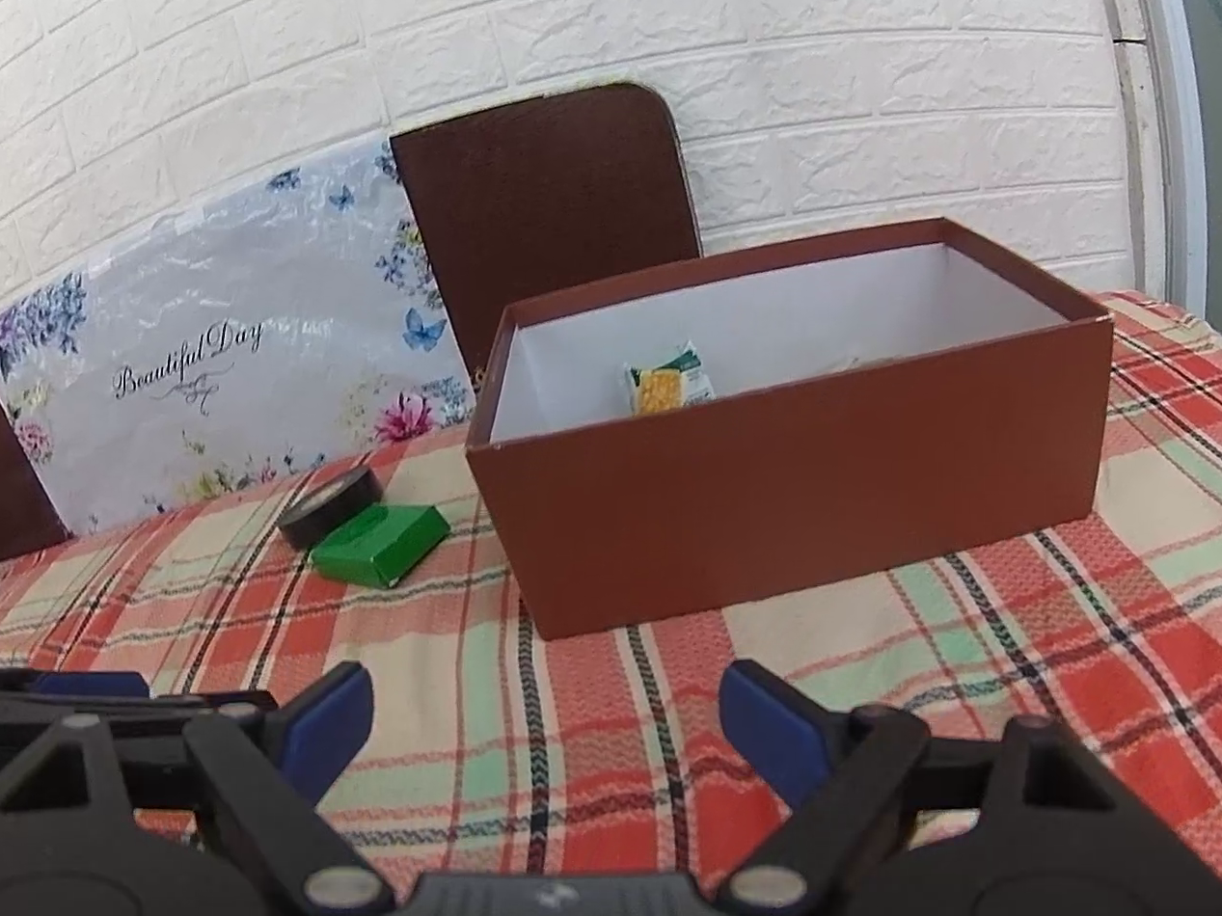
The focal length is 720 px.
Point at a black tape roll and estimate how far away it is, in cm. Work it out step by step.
Location: (329, 506)
Edges: (284, 539), (375, 475)
Size in the image = √((375 − 284)² + (539 − 475)²) = 111 px
Physical size ≈ 7.1 cm
Distance = focal length × physical size / size in the image = 720 × 7.1 / 111 = 46.1 cm
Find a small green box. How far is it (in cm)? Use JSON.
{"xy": [380, 543], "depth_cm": 38.0}
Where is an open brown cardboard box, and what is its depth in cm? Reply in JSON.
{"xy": [806, 499], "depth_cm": 26.4}
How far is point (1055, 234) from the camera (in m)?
0.496
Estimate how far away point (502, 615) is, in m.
0.331
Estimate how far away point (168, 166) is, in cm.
47.5
